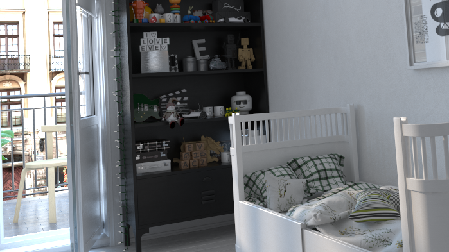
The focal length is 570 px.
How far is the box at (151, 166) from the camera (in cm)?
358.0
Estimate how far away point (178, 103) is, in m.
3.743
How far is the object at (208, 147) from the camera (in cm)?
378.1
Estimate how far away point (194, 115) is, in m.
3.637
